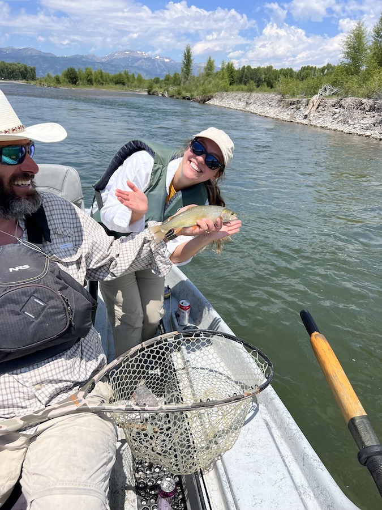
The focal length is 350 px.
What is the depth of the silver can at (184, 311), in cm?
343.8
